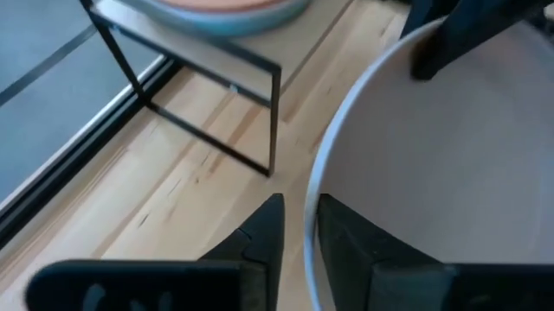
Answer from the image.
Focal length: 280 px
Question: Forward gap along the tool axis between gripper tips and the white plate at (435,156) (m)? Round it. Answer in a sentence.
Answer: The approach depth from the fingertips to the white plate at (435,156) is about 0.05 m.

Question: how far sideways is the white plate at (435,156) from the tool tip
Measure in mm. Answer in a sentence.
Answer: Centering the tool tip on the white plate at (435,156) calls for a sideways translation of 75 mm to the right.

